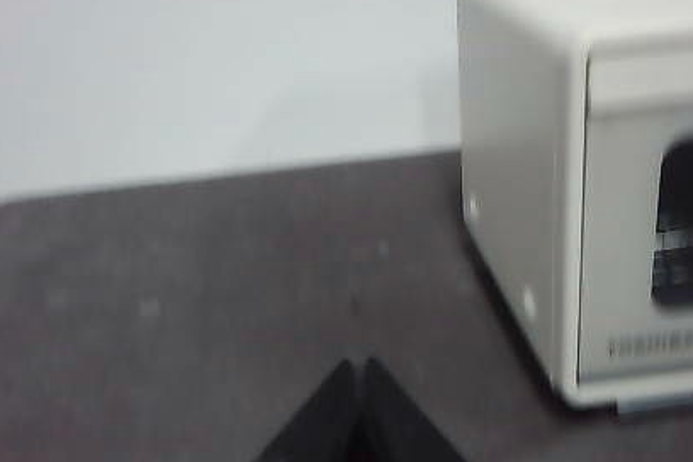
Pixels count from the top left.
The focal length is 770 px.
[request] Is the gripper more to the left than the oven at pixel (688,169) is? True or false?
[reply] true
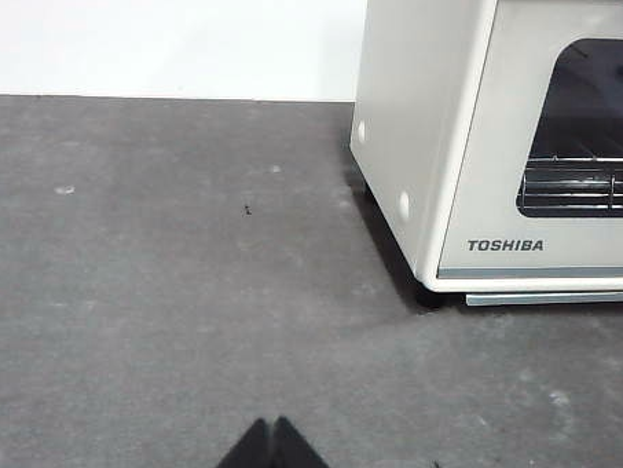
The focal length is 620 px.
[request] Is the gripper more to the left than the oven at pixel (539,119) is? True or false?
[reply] true
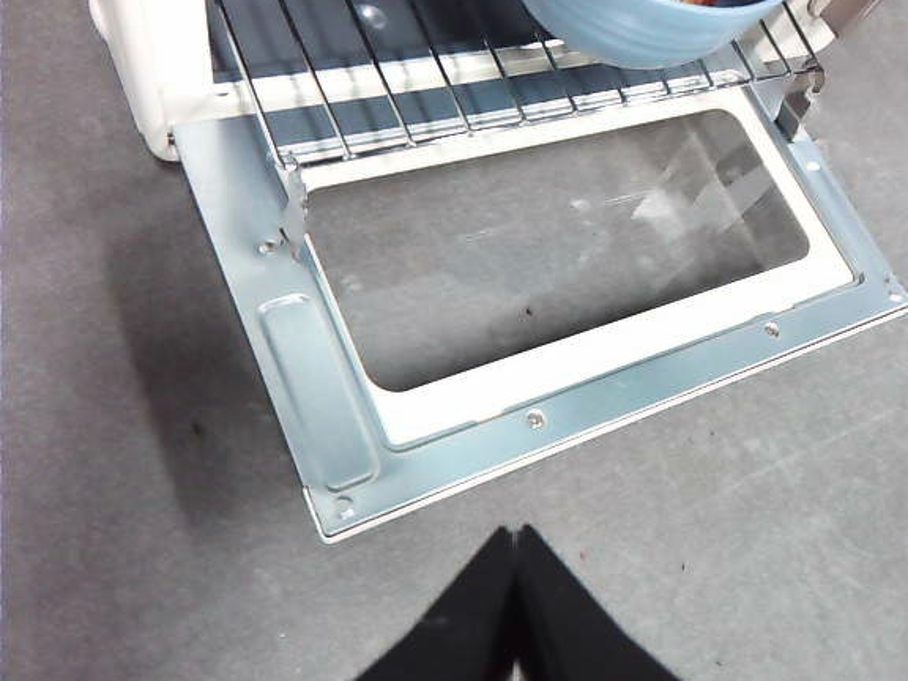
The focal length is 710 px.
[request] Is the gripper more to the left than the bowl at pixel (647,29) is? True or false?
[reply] true
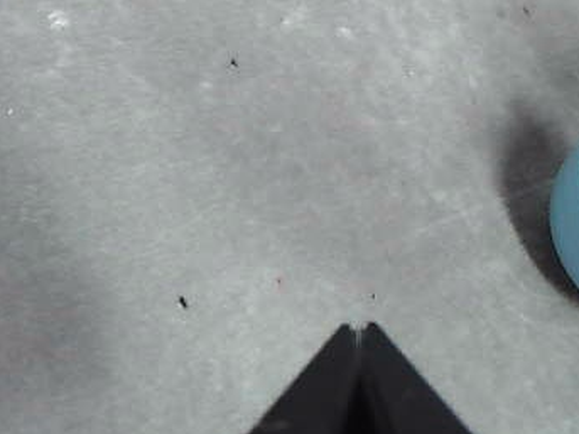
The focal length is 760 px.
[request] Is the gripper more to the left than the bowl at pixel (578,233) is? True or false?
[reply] true
